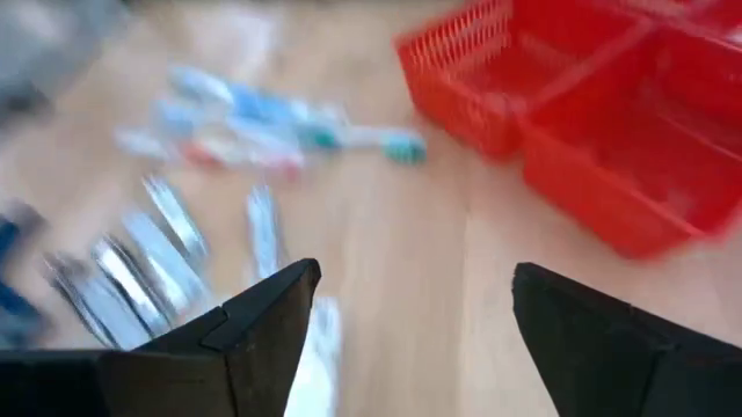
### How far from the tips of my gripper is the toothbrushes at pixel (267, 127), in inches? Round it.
9 inches

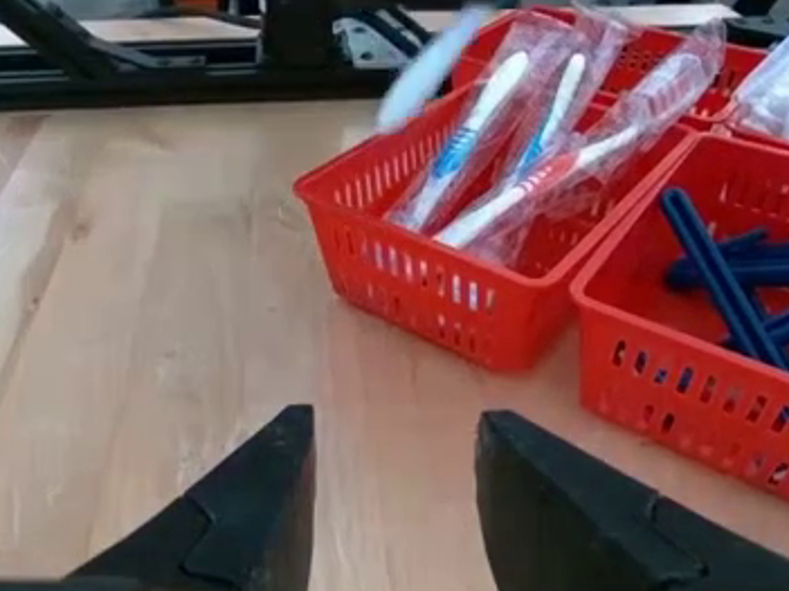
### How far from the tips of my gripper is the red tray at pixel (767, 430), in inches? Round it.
7 inches

